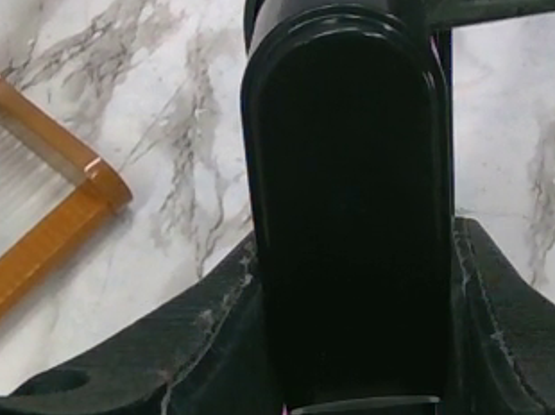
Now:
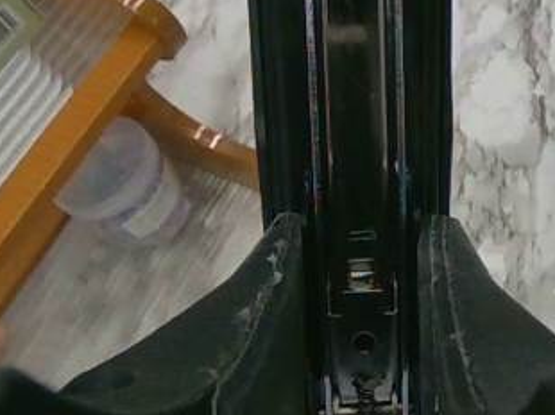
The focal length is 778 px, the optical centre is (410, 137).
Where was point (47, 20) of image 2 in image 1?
out of view
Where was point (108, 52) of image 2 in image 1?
out of view
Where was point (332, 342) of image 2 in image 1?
moved
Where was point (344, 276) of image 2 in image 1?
moved
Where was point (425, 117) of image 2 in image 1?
moved
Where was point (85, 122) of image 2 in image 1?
out of view
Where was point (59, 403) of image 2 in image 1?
on the gripper
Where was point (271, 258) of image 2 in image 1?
on the gripper
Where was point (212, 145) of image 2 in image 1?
out of view
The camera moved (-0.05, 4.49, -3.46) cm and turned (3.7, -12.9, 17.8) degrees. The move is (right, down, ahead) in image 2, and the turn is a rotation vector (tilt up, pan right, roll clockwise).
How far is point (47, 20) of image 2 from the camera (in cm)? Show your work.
Same point in image 1: out of view, so can't triangulate
Depth ≈ 35.0 cm
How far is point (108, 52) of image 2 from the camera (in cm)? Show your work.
Same point in image 1: out of view, so can't triangulate
Depth ≈ 32.7 cm
